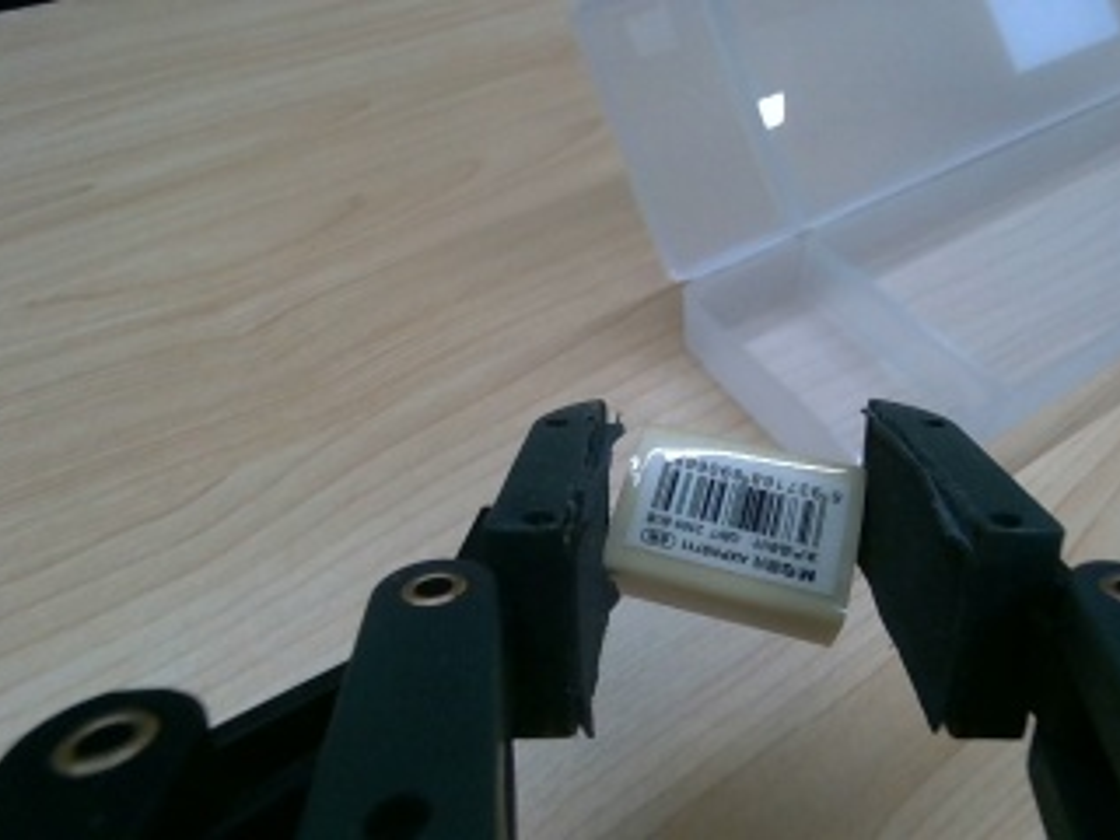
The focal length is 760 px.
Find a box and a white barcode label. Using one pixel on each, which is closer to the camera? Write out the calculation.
Box: pixel (946, 194), depth ~ 23.5 cm
White barcode label: pixel (740, 516), depth ~ 8.6 cm
Compare the depths: 8.6 < 23.5
Answer: white barcode label
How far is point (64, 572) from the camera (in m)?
0.164
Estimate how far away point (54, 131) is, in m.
0.281
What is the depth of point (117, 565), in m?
0.165
